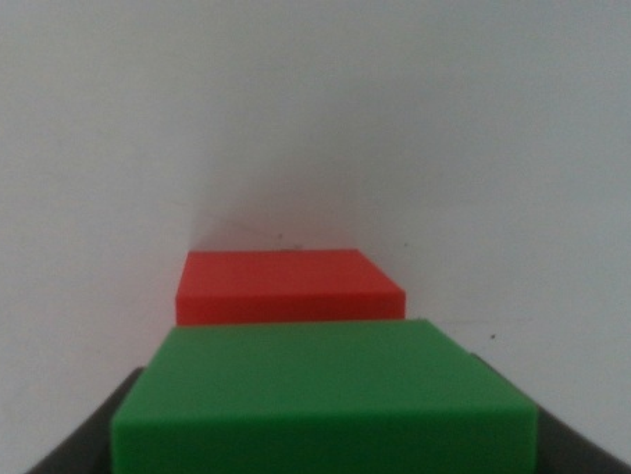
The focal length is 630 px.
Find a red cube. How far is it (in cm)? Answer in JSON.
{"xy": [291, 287], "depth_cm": 14.7}
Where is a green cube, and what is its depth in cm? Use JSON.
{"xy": [321, 405], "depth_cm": 8.7}
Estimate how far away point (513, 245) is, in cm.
18.4
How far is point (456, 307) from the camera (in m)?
0.186
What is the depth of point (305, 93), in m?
0.171
